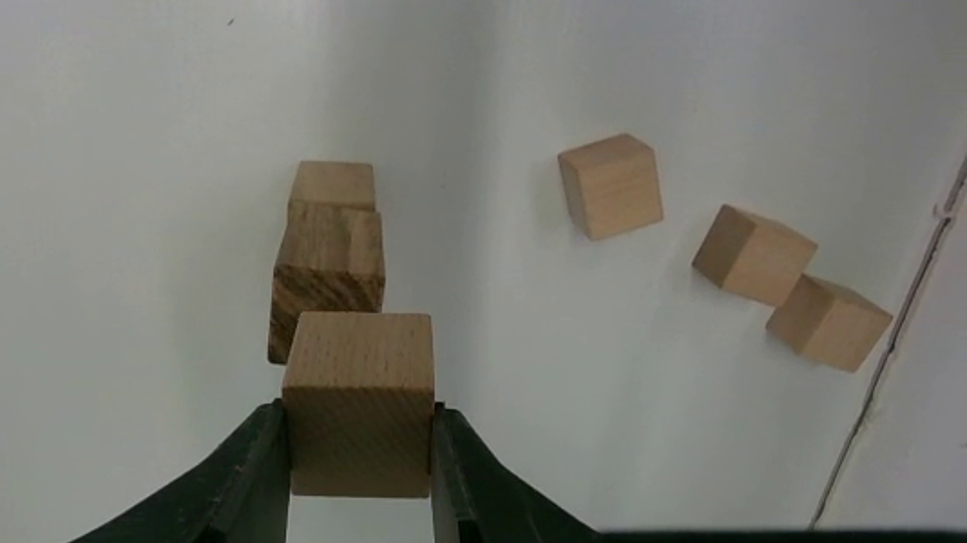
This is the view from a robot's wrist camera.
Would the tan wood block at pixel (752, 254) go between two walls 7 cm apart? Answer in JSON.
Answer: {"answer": true}
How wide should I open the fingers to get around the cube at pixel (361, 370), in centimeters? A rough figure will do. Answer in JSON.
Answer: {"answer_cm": 3}
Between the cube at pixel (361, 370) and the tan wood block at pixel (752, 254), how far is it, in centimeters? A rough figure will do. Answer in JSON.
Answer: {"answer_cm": 21}
